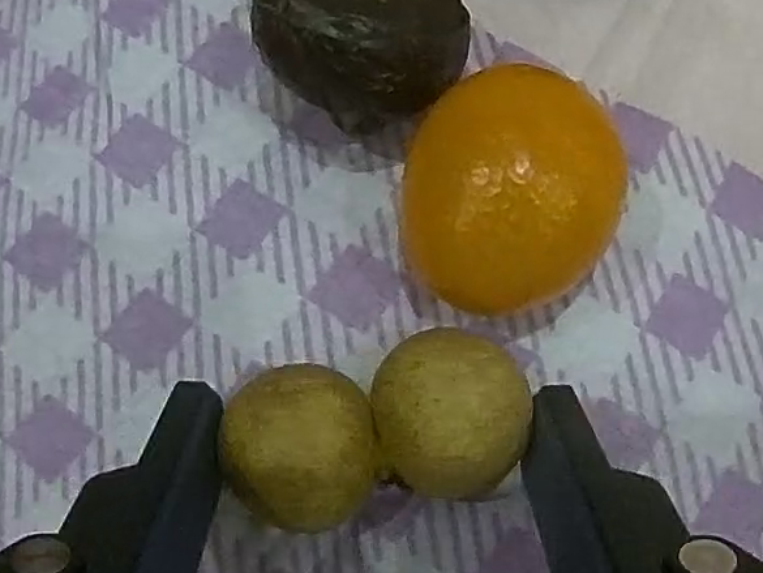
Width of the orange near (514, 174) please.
About 3.0 centimeters
